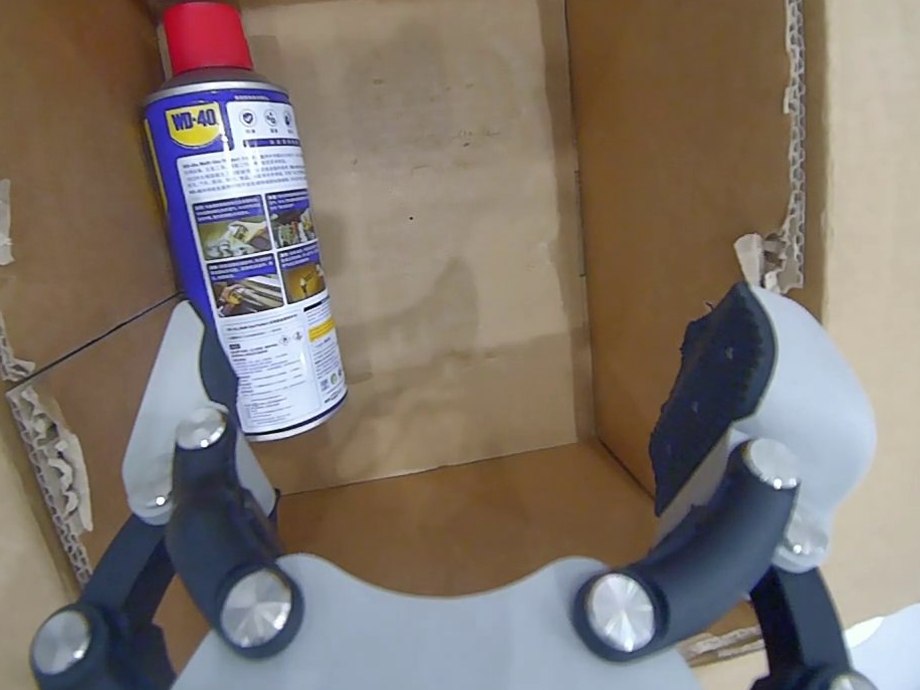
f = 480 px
Input: How wide is the spray can from the gripper's point of view?
[a] 0.060 metres [b] 0.030 metres [c] 0.239 metres [d] 0.120 metres
Output: a
Input: How long is the spray can at its longest point?
[a] 0.193 metres [b] 0.123 metres
Output: a
Input: Please tell me the depth of the box as seen from the camera.
[a] 0.263 metres [b] 0.172 metres
Output: b
